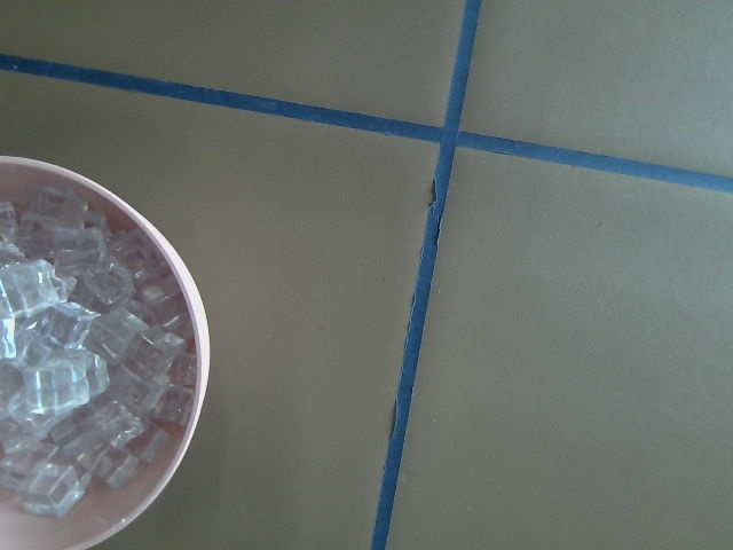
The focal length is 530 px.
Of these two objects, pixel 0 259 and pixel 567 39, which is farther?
pixel 567 39

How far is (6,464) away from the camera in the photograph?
30.3 centimetres

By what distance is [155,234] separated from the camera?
10.28 inches

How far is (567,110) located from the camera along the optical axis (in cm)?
35.1

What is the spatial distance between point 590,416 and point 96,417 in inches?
12.26

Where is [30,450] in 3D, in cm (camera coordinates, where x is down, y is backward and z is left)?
(10.2, -30.3, 19.4)

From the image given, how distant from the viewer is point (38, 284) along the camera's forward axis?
28.7 cm

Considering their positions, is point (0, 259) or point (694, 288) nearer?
point (0, 259)

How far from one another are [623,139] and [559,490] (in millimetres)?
241

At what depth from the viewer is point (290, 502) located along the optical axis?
0.360 m

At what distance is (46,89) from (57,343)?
6.85 inches

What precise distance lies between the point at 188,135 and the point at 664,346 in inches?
13.75

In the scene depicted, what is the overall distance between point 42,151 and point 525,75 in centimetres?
32.4

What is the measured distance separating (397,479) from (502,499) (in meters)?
0.072

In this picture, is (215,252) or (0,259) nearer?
(0,259)

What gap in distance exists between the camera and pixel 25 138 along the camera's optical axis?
0.351 meters

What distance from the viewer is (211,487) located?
0.359m

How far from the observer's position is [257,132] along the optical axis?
1.151 feet

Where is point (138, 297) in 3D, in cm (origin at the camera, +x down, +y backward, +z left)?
(1.4, -30.1, 13.1)

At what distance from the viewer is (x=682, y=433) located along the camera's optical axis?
0.360m

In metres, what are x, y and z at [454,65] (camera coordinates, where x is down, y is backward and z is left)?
(-0.137, -0.349, -0.057)
